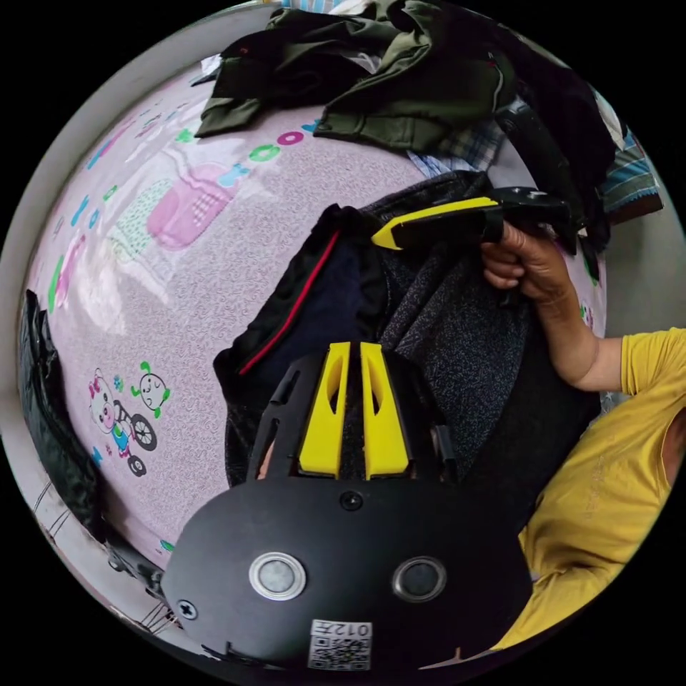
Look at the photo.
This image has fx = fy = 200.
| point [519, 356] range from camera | 165 mm |
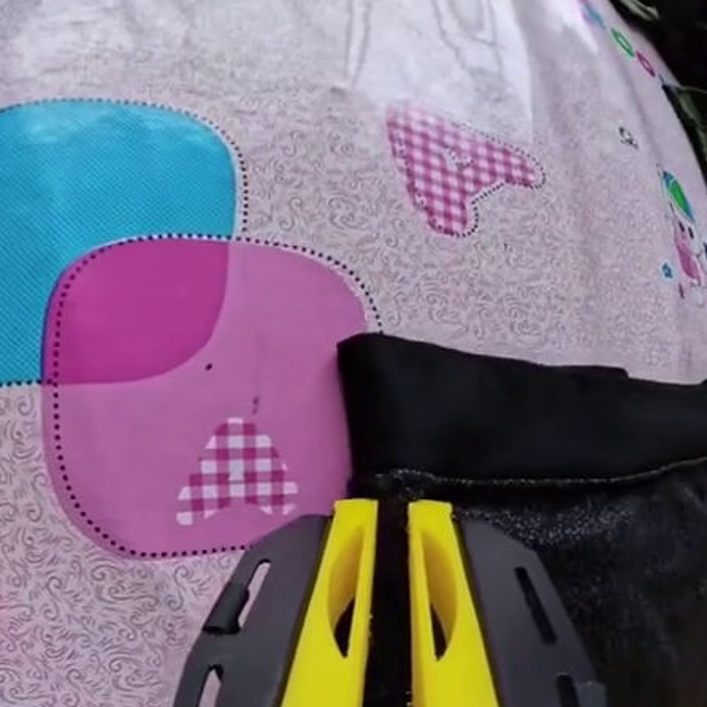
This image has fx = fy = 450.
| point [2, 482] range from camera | 104 mm |
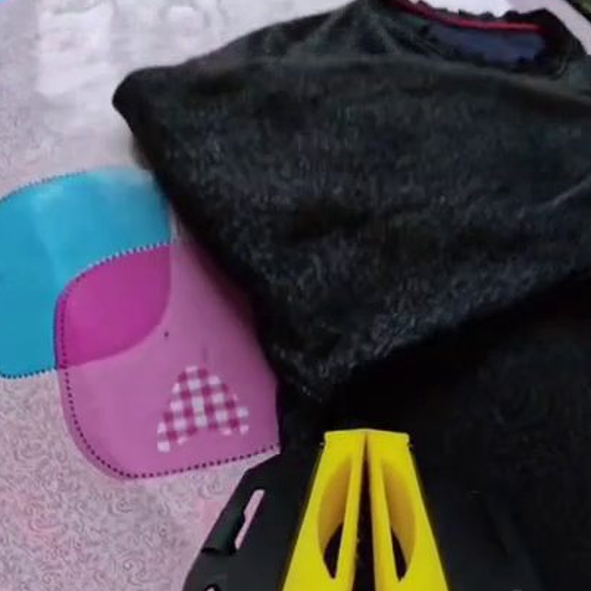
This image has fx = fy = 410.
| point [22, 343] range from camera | 170 mm |
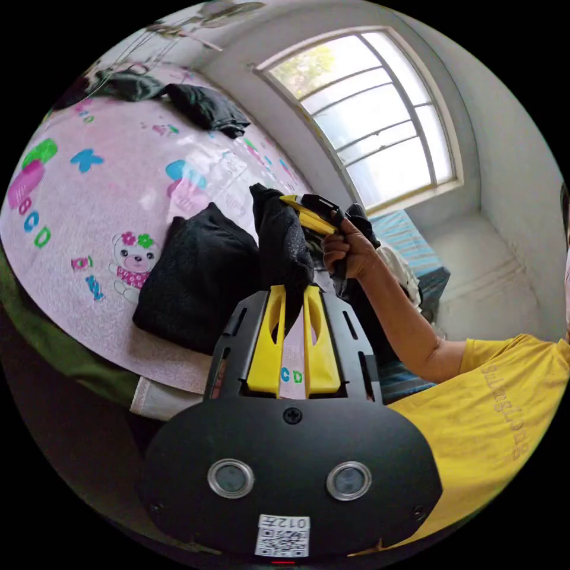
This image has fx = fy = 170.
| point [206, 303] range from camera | 240 mm |
